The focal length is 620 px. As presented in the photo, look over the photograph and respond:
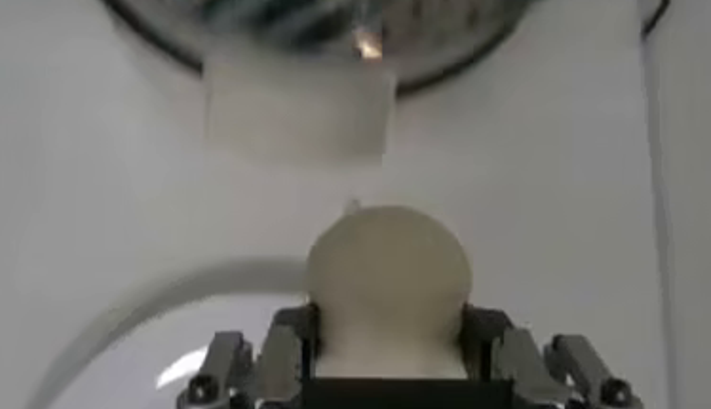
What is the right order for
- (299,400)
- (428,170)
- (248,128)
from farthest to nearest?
(428,170)
(248,128)
(299,400)

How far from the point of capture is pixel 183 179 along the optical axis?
17.86 inches

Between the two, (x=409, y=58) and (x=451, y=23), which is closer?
(x=409, y=58)

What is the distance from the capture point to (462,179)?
492 mm

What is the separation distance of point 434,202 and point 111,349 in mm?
250

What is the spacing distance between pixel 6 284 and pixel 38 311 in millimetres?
28

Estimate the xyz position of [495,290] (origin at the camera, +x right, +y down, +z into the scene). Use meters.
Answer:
(0.108, 0.065, 0.483)

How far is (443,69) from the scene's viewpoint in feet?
0.982

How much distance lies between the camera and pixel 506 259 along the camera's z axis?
19.24 inches

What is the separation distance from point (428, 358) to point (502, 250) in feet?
0.946

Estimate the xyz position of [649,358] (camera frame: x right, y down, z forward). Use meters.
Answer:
(0.234, 0.122, 0.498)

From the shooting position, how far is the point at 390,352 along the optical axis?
0.215 metres

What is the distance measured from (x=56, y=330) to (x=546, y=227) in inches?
14.53

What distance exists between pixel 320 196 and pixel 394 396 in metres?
0.322

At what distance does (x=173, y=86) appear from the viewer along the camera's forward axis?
1.516 ft

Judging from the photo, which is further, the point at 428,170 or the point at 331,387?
the point at 428,170

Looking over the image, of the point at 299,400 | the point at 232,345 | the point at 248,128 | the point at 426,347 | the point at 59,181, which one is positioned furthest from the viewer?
the point at 59,181

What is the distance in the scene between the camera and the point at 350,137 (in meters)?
0.283

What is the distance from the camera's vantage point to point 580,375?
16.4 cm

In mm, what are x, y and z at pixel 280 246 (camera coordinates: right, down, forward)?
(-55, 30, 459)

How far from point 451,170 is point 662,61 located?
0.682ft

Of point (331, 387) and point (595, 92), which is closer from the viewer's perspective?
point (331, 387)

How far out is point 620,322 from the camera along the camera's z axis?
1.634ft
